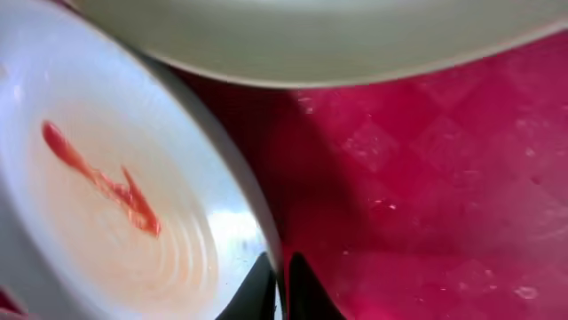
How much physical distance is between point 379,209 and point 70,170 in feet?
0.407

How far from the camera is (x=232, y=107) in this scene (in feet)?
0.299

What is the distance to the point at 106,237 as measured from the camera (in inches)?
5.12

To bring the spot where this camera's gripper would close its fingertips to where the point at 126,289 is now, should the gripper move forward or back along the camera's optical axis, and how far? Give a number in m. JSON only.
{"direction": "forward", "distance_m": 0.044}

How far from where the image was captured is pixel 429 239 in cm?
8.6

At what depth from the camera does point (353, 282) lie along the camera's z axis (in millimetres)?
103

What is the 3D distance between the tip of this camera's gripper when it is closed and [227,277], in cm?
2.7

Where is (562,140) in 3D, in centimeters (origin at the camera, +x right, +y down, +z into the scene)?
(6.4, -0.4, 6.5)

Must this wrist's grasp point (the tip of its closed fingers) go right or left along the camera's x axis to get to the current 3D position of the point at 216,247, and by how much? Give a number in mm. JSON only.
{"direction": "left", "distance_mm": 23}

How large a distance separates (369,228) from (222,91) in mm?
64

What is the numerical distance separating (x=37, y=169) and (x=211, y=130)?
0.327 ft

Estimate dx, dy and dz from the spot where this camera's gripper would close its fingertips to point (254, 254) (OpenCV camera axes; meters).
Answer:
(-0.009, -0.002, 0.005)

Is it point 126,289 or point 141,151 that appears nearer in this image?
point 141,151

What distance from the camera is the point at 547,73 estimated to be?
61 mm

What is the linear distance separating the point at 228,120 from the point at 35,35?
2.84 inches

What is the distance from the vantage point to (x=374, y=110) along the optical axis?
7.7 cm

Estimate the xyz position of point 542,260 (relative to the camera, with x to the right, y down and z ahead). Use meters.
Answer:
(0.070, 0.027, 0.077)

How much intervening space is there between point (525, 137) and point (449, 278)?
4.8cm

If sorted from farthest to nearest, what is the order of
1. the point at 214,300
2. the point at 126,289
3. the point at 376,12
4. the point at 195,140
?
1. the point at 126,289
2. the point at 214,300
3. the point at 195,140
4. the point at 376,12

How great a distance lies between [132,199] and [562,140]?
5.23 inches

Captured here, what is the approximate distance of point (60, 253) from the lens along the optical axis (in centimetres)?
14.9

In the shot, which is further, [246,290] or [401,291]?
[401,291]

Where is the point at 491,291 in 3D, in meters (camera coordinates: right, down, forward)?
(0.063, 0.040, 0.086)

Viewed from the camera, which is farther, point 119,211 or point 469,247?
point 119,211

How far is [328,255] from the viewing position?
102 mm

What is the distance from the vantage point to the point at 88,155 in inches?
4.41

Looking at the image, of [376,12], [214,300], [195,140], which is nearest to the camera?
[376,12]
